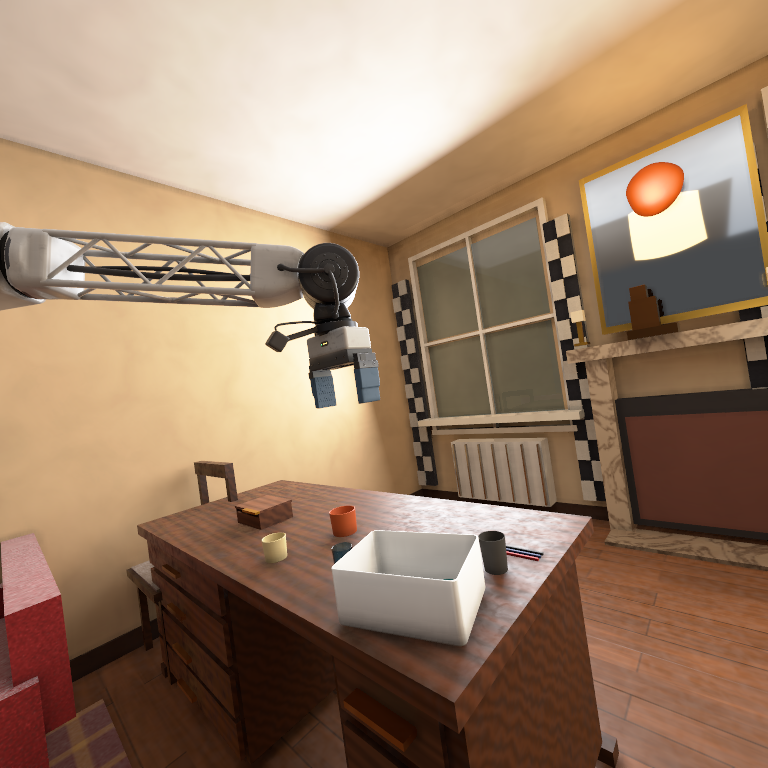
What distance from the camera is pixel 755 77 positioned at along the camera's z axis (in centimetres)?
221.3

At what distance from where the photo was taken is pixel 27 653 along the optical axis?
1.05m

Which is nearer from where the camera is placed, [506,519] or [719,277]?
[506,519]

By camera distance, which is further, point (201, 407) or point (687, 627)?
point (201, 407)

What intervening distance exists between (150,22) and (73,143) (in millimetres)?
1000

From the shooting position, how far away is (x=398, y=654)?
71.7 centimetres

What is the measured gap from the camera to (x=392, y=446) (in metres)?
3.96

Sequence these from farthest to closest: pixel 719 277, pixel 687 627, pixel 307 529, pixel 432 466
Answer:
pixel 432 466, pixel 719 277, pixel 687 627, pixel 307 529

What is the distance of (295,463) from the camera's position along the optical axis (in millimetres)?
3071

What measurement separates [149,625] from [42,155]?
279.3 cm

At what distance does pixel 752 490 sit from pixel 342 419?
2.97 metres

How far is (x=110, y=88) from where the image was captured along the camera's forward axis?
178.9cm

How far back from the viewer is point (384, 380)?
3.99 meters

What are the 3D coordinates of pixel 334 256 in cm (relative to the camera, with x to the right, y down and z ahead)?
(-7.3, -18.8, 53.9)

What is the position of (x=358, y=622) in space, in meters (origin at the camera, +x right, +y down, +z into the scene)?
(-0.056, 0.528, 0.809)

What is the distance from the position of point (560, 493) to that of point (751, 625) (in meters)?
1.54

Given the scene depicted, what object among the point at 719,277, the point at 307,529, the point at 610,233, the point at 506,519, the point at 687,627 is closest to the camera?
the point at 506,519

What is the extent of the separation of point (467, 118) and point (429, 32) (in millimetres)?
690

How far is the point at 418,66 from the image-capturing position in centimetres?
191.2

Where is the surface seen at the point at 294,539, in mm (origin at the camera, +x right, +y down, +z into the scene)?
(-343, 596, 1400)

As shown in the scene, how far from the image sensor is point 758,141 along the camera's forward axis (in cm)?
222.7

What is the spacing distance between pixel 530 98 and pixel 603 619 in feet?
9.78

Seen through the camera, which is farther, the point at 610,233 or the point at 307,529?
the point at 610,233
